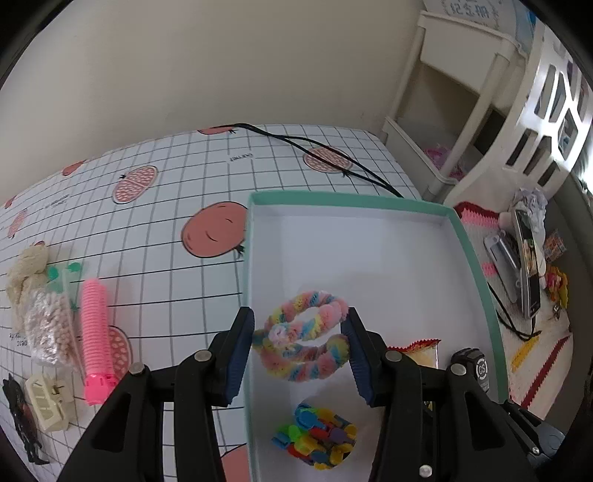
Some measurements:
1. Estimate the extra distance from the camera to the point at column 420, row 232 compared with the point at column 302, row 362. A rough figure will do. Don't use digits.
twelve centimetres
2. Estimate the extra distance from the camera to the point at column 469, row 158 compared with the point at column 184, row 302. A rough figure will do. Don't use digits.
twenty-six centimetres
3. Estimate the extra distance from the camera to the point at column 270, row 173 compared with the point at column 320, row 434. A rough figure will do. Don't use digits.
sixteen centimetres
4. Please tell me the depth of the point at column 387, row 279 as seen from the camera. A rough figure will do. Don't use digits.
nineteen centimetres
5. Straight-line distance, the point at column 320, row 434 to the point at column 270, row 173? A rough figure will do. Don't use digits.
twenty-five centimetres
